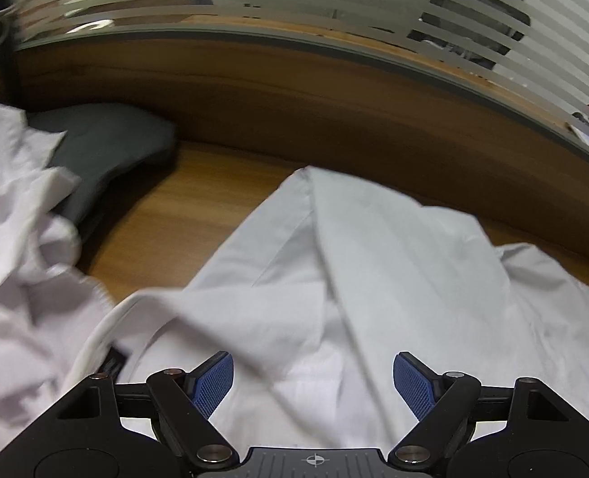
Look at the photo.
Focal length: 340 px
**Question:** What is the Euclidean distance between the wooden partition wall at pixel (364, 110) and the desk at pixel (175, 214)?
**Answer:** Around 7.4 inches.

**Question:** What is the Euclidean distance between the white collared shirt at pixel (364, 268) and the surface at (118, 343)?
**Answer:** Around 6.9 inches.

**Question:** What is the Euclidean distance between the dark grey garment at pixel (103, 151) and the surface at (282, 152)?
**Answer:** Around 6.8 inches.

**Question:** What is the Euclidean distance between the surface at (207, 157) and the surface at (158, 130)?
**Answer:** Around 2.3 inches.

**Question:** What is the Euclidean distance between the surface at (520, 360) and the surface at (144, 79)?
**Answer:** Around 17.2 inches.

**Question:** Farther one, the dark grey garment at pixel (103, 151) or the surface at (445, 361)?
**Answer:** I think the dark grey garment at pixel (103, 151).

